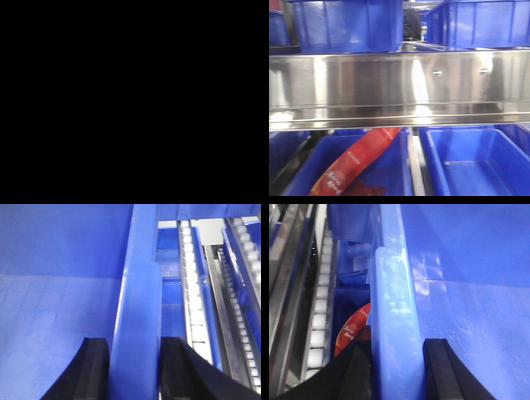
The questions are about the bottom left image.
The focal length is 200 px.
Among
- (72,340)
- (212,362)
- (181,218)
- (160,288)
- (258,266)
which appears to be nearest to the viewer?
(160,288)

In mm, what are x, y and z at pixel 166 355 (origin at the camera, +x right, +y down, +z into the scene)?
(16, 25, 95)

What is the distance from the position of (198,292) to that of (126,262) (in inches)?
14.07

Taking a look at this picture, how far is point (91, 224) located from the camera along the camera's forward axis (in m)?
0.24

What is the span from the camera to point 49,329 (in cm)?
29.6

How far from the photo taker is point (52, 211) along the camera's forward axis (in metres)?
0.23

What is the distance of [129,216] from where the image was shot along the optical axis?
224 millimetres

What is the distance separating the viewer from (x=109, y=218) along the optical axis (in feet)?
0.75

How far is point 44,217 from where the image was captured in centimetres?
23.4

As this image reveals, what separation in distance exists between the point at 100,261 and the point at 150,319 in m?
0.20

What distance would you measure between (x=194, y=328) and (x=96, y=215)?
11.02 inches

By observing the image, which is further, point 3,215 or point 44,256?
point 44,256

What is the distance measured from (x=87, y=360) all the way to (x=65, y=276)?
270 millimetres

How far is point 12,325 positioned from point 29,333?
0.03 meters

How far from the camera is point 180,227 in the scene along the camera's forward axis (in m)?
0.59

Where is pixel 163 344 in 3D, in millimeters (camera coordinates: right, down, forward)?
(16, 21, 103)

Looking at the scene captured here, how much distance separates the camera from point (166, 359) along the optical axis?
9.3 centimetres

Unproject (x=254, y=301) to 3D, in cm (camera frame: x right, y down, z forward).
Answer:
(25.4, -0.1, 42.4)

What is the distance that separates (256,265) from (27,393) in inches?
20.38

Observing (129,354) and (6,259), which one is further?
(6,259)

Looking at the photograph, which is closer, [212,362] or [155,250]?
[155,250]

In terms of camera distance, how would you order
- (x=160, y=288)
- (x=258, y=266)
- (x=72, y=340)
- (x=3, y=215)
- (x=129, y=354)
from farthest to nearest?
(x=258, y=266) → (x=72, y=340) → (x=3, y=215) → (x=160, y=288) → (x=129, y=354)

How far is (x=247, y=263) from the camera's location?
1.618 feet
